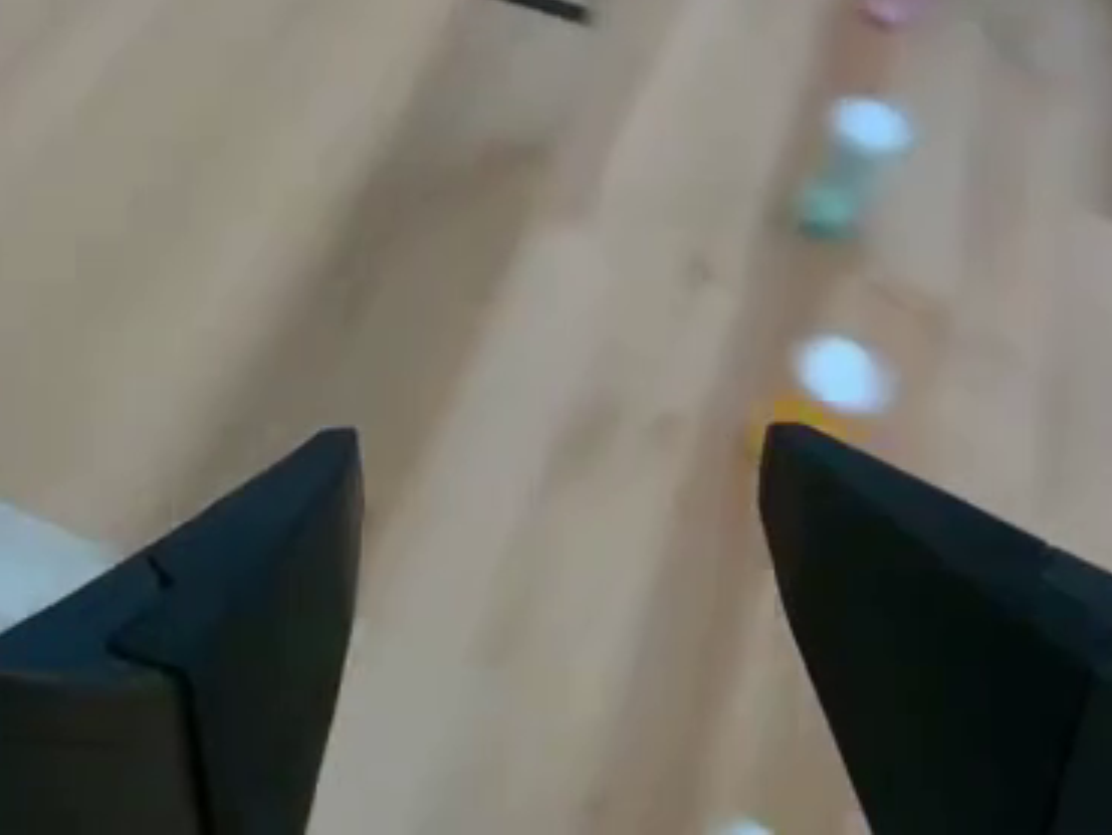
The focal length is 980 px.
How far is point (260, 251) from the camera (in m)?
0.223
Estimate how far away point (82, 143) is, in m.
0.237
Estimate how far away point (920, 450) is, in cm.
37.4
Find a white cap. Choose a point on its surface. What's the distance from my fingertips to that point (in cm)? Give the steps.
Where the fingertips would meet: pixel (561, 473), depth ≈ 11.0 cm
White cap: pixel (845, 381), depth ≈ 31.7 cm
Forward = object depth − fingertip depth = 31.7 − 11.0 = 20.7 cm
Right of the fingertips ≈ 11.2 cm
Down from the fingertips ≈ 0.7 cm
Total distance = √(forward² + right² + down²) = √(20.7² + 11.2² + 0.7²) = 23.5 cm
